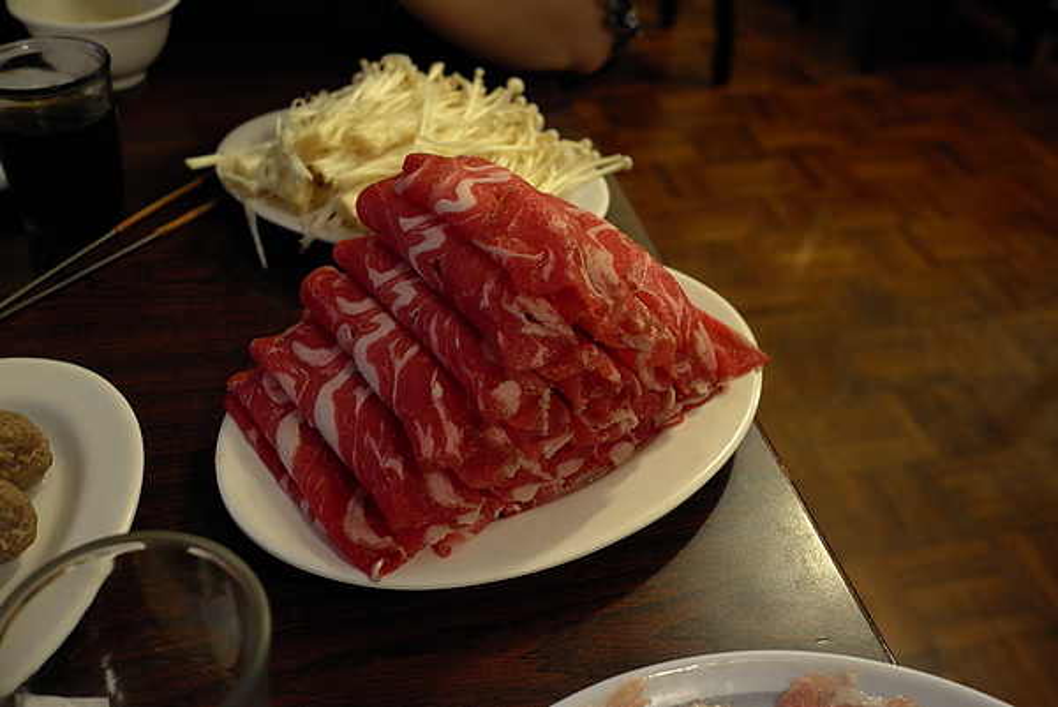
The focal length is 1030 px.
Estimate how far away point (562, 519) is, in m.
0.478
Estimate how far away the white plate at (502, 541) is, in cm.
49.2
